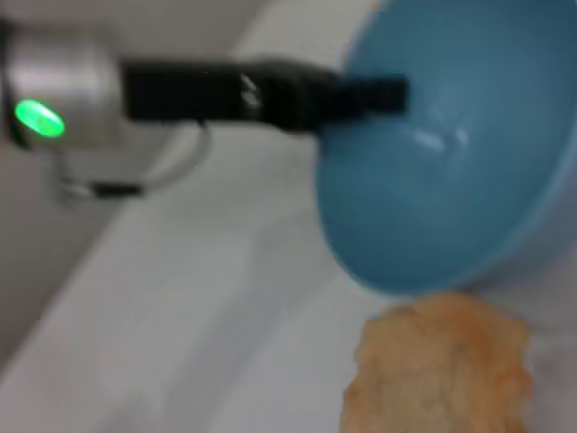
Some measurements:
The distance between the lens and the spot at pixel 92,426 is 43 centimeters.
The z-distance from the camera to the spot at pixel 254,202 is 45 centimeters.
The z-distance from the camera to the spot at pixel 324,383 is 32 centimeters.
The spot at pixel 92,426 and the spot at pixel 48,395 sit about 8 centimeters from each other.
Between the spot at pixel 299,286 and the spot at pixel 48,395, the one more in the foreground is the spot at pixel 299,286.
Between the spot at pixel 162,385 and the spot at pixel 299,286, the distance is 12 centimeters.
